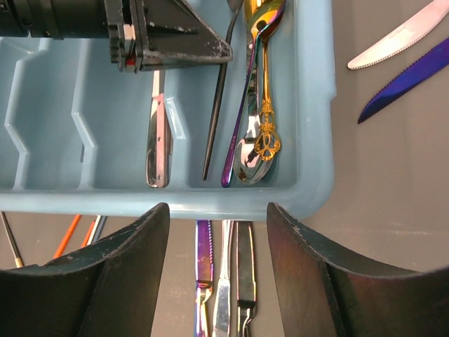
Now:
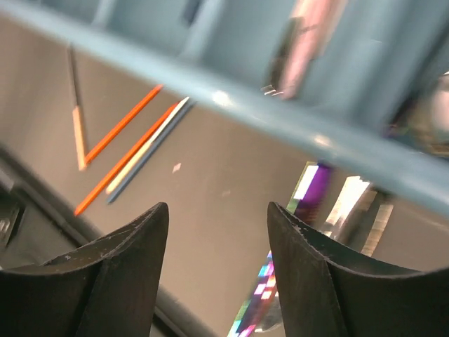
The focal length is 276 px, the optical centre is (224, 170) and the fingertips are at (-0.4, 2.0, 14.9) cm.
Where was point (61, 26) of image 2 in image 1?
out of view
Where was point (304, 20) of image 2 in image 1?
[157, 133]
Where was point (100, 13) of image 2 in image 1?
[17, 180]
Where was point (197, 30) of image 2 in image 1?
[84, 166]
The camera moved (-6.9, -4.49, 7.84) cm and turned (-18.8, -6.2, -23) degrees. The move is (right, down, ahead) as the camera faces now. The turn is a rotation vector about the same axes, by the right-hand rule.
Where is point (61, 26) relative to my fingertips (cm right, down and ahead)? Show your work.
Match in image 1: out of view, so can't triangulate
Depth by eye ≈ 22.7 cm
Right of the camera ≈ -13.6 cm
Down from the camera ≈ -12.1 cm
From the fingertips = (right, down, depth) − fingertips = (-13.6, -12.1, 22.7) − (-0.4, 2.0, 14.9) = (-13.2, -14.1, 7.8) cm
Between the fingers? no
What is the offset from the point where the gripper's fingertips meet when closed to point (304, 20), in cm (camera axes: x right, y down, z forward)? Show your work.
Match in image 1: (157, 133)
Lens distortion: small
Without the rotation = (157, 133) rotated by (18.8, 6.2, 23) degrees = (222, 16)
Shift in x = 222 − 304 = -82 px
Pixels from centre = 222 − 224 = -2 px
Depth = (focal length × move right − pixels from centre × move ahead) / shift = (276 × (-6.9) − (-2) × 7.84) / (-82) = (-1904.4 − (-15.68)) / (-82) = -1888.72 / (-82) = 23.0 cm
Right of the camera ≈ 6.8 cm
Down from the camera ≈ -12.8 cm
From the fingertips = (right, down, depth) − fingertips = (6.8, -12.8, 23.0) − (-0.4, 2.0, 14.9) = (7.2, -14.8, 8.1) cm
Between the fingers? no
